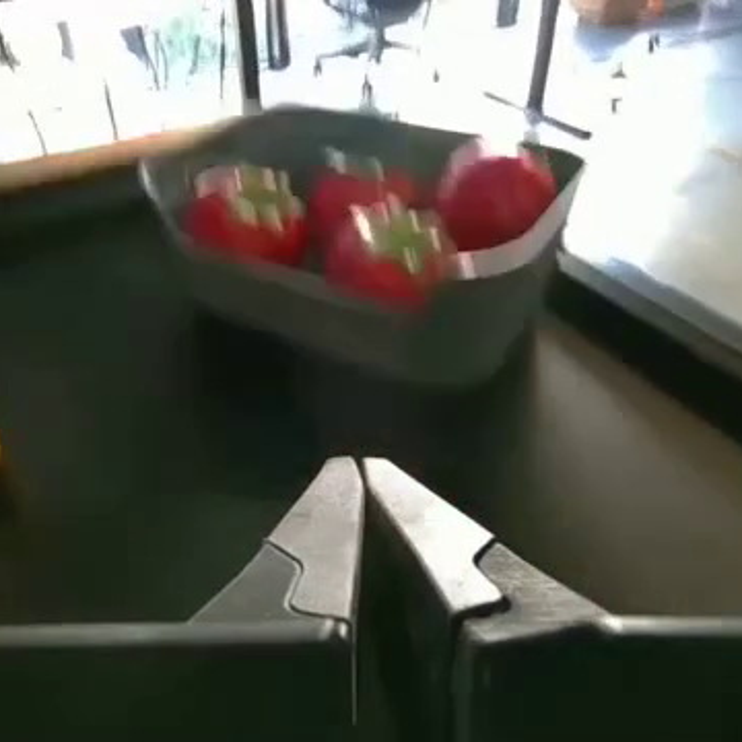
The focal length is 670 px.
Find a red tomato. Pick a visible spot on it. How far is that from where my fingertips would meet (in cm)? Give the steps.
Where the fingertips would meet: pixel (369, 488), depth ≈ 10.9 cm
Red tomato: pixel (495, 194), depth ≈ 31.9 cm
Forward = object depth − fingertip depth = 31.9 − 10.9 = 21.0 cm
Right of the fingertips ≈ 8.0 cm
Down from the fingertips ≈ -10.4 cm
Straight-line distance = √(forward² + right² + down²) = √(21.0² + 8.0² + (-10.4)²) = 24.8 cm
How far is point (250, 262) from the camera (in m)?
0.329
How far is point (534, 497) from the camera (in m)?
0.271
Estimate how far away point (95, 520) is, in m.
0.273
